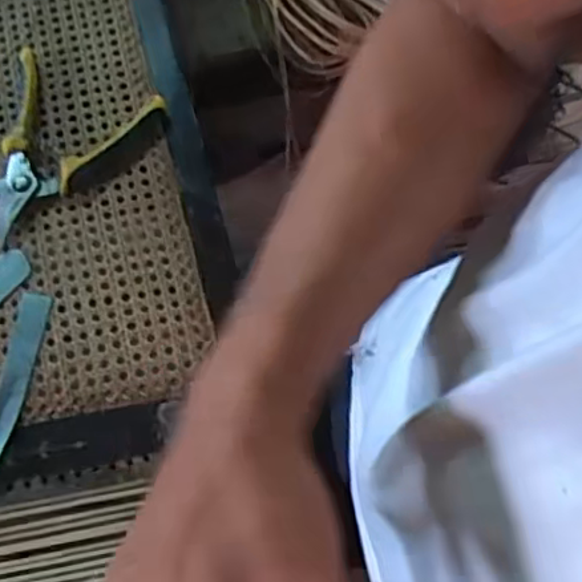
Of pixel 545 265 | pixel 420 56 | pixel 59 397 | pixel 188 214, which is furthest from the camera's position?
pixel 188 214

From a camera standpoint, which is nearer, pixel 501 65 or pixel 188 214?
pixel 501 65

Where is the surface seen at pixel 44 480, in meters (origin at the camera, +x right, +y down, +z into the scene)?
(-0.178, 0.137, 0.530)

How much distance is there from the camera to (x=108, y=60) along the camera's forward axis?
669 mm

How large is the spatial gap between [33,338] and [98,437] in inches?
3.71

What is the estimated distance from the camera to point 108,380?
564 mm

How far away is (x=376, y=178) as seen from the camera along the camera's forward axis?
11.88 inches

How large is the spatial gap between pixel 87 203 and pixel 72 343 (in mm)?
121

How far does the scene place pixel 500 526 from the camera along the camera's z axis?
0.296 meters

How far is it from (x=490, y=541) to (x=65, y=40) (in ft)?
1.873

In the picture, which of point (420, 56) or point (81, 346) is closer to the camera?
point (420, 56)

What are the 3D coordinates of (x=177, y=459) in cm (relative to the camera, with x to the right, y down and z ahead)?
(-4.0, 5.8, 26.1)

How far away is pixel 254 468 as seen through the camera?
0.828ft

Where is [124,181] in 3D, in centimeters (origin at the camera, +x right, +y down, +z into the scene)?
(-14.1, -9.3, 62.6)

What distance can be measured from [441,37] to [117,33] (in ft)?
1.451

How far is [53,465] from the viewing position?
0.535 metres

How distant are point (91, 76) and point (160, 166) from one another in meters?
0.115

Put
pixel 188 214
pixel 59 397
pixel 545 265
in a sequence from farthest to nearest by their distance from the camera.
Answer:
1. pixel 188 214
2. pixel 59 397
3. pixel 545 265

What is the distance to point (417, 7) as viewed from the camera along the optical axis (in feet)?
1.087

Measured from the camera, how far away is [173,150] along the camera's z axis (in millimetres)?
639

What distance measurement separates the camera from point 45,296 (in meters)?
0.581

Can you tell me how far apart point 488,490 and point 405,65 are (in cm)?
17.4

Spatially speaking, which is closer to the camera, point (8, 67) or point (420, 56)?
point (420, 56)
